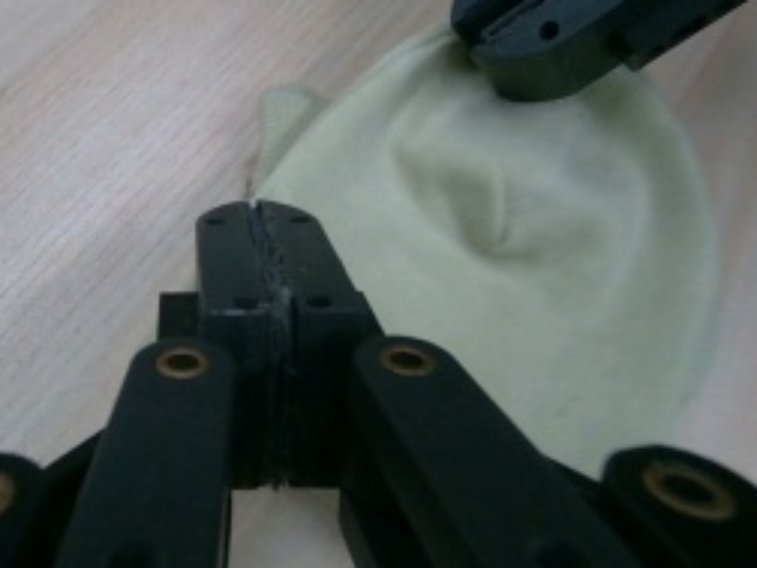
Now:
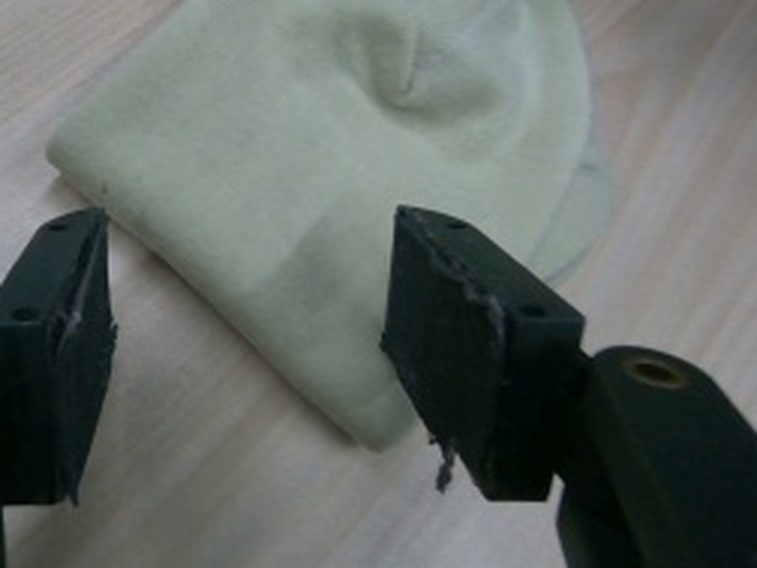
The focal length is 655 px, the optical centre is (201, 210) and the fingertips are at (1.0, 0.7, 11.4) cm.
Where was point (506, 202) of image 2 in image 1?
[633, 352]
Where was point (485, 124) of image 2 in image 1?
[595, 259]
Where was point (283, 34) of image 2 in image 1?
[369, 194]
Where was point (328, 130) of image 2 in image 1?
[426, 293]
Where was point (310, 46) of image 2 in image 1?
[393, 204]
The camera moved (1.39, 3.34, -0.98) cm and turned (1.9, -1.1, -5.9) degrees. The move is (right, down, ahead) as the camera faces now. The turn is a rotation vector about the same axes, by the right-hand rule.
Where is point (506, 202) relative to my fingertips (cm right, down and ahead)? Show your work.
In image 1: (633, 352)
Lens distortion: small
With the camera's turn undone = (633, 352) rotated by (-1.9, 1.1, 5.9) degrees = (637, 422)
Parallax in y = 422 - 202 = 220 px
Pixels from centre = 422 - 210 = 212 px
Depth = (focal length × move down - pixels from centre × move ahead) / parallax = (655 × 3.34 - 212 × (-0.98)) / 220 = (2187.7 - (-207.76)) / 220 = 2395.46 / 220 = 10.9 cm
Right of the camera = (x - centre x) × depth / focal length = (506 - 201) × 10.9 / 655 = 5.1 cm
Down from the camera = (y - centre y) × depth / focal length = (202 - 210) × 10.9 / 655 = -0.1 cm
From the fingertips = (right, down, depth) - fingertips = (5.1, -0.1, 10.9) - (1.0, 0.7, 11.4) = (4.1, -0.8, -0.5) cm
Would the fingertips close on that exact spot? maybe
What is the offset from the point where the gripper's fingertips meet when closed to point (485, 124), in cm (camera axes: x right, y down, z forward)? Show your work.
In image 1: (595, 259)
Lens distortion: small
With the camera's turn undone = (595, 259) rotated by (-1.9, 1.1, 5.9) degrees = (606, 323)
Parallax in y = 323 - 124 = 199 px
Pixels from centre = 323 - 210 = 113 px
Depth = (focal length × move down - pixels from centre × move ahead) / parallax = (655 × 3.34 - 113 × (-0.98)) / 199 = (2187.7 - (-110.74)) / 199 = 2298.44 / 199 = 11.5 cm
Right of the camera = (x - centre x) × depth / focal length = (485 - 201) × 11.5 / 655 = 5.0 cm
Down from the camera = (y - centre y) × depth / focal length = (124 - 210) × 11.5 / 655 = -1.5 cm
From the fingertips = (right, down, depth) - fingertips = (5.0, -1.5, 11.5) - (1.0, 0.7, 11.4) = (4.0, -2.2, 0.1) cm
Would the fingertips close on that exact spot? no
